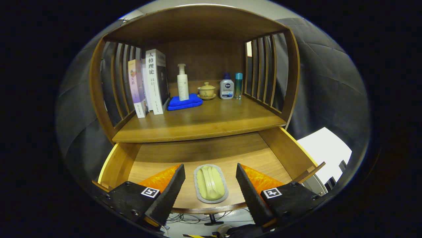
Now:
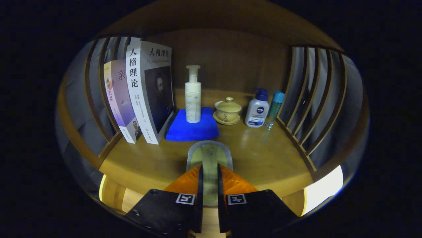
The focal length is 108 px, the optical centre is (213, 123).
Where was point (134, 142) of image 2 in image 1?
[143, 116]
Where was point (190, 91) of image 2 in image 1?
[181, 79]
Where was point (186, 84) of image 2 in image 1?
[177, 75]
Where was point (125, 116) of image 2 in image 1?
[140, 95]
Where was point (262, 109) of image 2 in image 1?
[229, 85]
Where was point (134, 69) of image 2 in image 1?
[152, 64]
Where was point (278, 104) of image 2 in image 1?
[239, 81]
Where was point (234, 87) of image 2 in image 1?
[209, 76]
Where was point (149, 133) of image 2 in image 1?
[157, 104]
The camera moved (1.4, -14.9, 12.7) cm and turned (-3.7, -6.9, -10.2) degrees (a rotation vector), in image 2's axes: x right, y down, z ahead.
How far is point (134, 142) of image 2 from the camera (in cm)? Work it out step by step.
In image 1: (143, 116)
Lens distortion: too large to triangulate
Estimated depth: about 22.2 cm
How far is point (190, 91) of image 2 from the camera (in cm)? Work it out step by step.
In image 1: (181, 79)
Lens distortion: too large to triangulate
Estimated depth: about 24.6 cm
